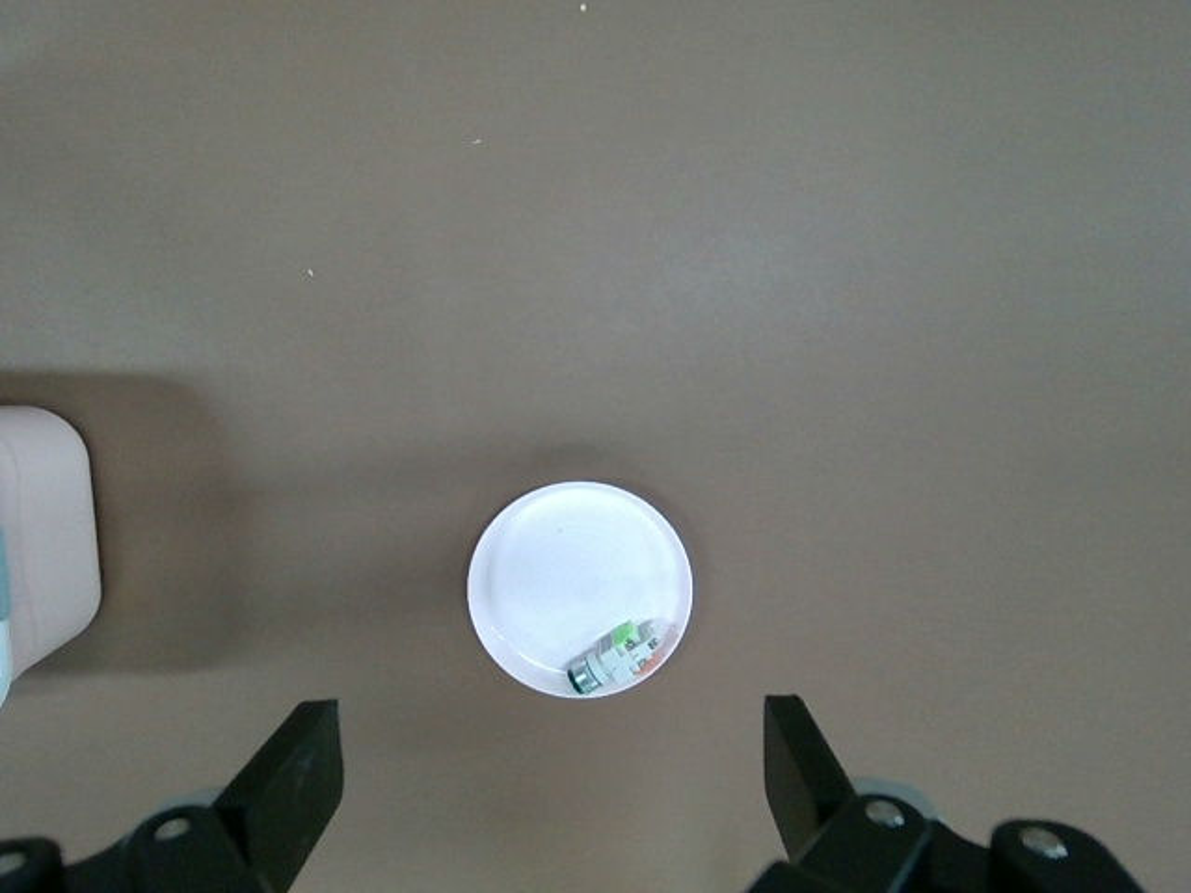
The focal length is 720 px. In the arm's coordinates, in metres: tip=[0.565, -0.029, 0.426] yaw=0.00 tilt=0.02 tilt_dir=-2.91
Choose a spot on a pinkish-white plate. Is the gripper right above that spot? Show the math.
Pinkish-white plate: pixel (561, 568)
Going straight down, the gripper lands at: (592, 458)
Error right in the picture ≈ -0.027 m
Error up in the picture ≈ -0.092 m
Picture right, in the arm's axes = (cos(yaw), sin(yaw)) = (cos(0.00), sin(0.00)) = (1.000, 0.000)
Picture up, in the arm's axes = (-sin(yaw), cos(yaw)) = (0.000, 1.000)
Move = error right · picture right + error up · picture up = -0.027 · (1.000, 0.000) + (-0.092) · (0.000, 1.000) = (-0.027, -0.092) m
Target = tip + move = (0.565, -0.029) + (-0.027, -0.092) = (0.538, -0.121) m
Distance to move = √((-0.027)² + (-0.092)²) = 0.096 m
Lined up (within 0.02 m)? 0.096 ≥ 0.02, so no
